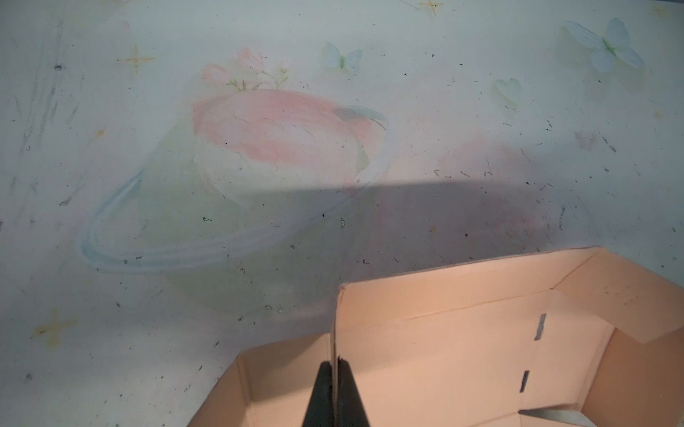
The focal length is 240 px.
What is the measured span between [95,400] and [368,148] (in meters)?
0.27

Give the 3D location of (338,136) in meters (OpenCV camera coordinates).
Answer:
(0.004, -0.083, 0.231)

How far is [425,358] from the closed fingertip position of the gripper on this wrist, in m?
0.09

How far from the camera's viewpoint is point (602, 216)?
256 mm

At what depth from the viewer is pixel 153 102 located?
0.21 m

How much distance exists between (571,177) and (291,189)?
0.992 ft

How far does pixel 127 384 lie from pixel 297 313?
12.0 centimetres

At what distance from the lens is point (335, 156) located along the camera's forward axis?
22.6 centimetres

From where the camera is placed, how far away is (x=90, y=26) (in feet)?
0.73

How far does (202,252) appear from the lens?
7.42 inches

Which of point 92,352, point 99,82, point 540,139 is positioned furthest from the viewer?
point 540,139

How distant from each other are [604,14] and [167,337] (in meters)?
0.64

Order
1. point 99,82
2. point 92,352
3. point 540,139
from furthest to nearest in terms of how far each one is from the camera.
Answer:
1. point 540,139
2. point 99,82
3. point 92,352

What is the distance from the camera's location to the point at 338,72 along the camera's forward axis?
0.25m

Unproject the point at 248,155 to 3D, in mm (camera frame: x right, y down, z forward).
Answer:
(-77, -61, 213)

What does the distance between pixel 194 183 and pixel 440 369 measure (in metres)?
0.23

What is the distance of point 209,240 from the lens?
191 mm

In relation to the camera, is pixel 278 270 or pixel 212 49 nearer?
pixel 278 270

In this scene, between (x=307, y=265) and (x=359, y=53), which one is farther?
(x=359, y=53)

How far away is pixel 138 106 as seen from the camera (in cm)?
21.0

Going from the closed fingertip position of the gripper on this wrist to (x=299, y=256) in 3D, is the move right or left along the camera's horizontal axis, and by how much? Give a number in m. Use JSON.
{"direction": "left", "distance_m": 0.029}

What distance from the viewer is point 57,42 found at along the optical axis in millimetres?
215

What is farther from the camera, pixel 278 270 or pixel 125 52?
pixel 125 52

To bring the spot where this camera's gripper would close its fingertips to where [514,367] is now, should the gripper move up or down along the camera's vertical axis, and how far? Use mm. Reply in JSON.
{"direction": "down", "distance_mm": 39}

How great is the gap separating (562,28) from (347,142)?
0.35m

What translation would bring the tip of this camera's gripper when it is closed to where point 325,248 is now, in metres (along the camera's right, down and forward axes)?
(-0.008, -0.034, 0.108)

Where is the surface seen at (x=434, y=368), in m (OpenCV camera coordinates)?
(0.067, 0.088, 0.161)
